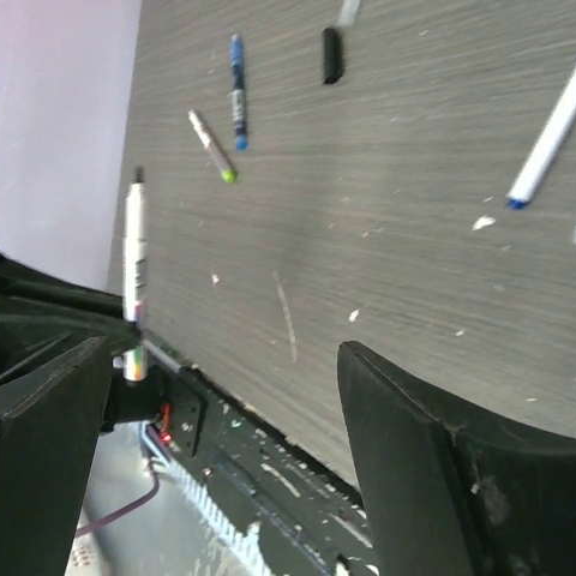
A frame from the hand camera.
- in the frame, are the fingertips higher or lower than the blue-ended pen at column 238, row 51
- Lower.
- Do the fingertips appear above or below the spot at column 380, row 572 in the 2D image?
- Above.
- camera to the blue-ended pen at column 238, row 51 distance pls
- 46.2 cm.
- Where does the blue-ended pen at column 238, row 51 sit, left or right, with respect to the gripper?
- Right.
